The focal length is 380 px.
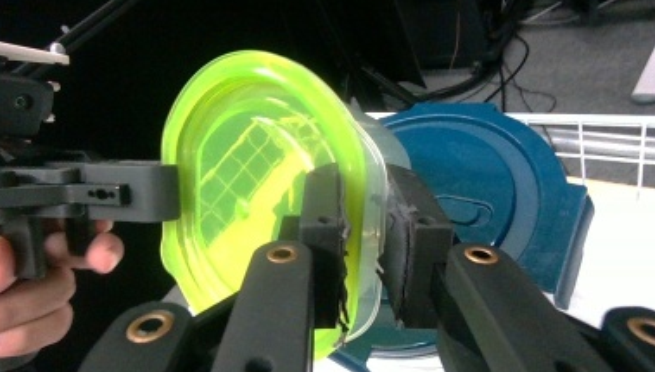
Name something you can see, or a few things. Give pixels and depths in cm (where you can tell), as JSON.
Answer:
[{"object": "white wire rack", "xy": [640, 142]}, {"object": "blue dish", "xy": [491, 180], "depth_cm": 17.8}]

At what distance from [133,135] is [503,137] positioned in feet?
3.390

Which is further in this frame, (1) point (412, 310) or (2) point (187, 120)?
(2) point (187, 120)

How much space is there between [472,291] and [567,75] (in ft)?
5.682

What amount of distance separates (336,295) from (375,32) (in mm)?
1585

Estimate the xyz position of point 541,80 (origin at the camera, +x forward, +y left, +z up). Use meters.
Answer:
(1.502, -0.859, 0.423)

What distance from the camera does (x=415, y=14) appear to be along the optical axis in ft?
5.031

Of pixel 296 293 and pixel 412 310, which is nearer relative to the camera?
pixel 296 293

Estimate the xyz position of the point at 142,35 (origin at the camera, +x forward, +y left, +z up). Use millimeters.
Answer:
(976, 490, 399)

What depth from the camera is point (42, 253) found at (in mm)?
172

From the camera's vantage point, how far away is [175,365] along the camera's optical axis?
0.049 metres

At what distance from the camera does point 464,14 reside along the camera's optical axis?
1472mm

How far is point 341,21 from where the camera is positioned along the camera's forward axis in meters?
1.446

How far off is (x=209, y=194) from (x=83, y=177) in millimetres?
54

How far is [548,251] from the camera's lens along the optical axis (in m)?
0.143

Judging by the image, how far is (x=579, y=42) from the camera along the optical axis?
5.061 feet

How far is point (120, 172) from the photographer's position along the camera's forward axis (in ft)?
0.497

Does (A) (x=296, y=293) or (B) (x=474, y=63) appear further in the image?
(B) (x=474, y=63)
